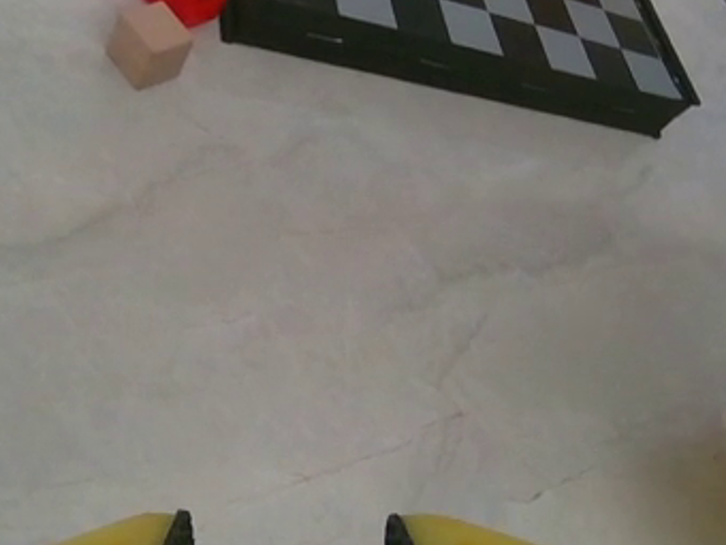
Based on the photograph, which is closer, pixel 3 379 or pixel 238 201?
pixel 3 379

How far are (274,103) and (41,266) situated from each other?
178 millimetres

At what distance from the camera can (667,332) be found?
54.5 cm

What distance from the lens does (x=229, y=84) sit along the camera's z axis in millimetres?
470

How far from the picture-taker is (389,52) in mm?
519

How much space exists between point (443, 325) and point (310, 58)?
185 mm

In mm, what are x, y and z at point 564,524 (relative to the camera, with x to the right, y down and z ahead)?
(98, 124, 428)

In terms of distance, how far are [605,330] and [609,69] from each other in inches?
7.66

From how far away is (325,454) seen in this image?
382mm

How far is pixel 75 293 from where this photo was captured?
0.361 meters

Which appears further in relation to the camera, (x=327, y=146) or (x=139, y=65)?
(x=327, y=146)

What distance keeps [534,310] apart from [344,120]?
157mm

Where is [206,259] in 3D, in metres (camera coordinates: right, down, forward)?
(-0.077, -0.006, 0.404)

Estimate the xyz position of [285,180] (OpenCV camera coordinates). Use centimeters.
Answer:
(-4.3, -5.0, 45.5)

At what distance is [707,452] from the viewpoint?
19.85 inches

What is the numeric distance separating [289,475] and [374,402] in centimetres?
6.2

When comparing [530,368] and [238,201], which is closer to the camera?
[238,201]

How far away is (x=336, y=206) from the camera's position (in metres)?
0.463

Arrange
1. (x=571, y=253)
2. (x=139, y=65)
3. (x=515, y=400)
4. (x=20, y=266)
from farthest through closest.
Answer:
1. (x=571, y=253)
2. (x=515, y=400)
3. (x=139, y=65)
4. (x=20, y=266)

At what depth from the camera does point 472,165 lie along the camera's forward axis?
1.761ft

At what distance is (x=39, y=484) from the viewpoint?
314 millimetres

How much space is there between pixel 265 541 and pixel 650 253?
0.349 metres

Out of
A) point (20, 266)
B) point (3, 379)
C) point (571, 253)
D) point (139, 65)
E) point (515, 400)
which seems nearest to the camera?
point (3, 379)
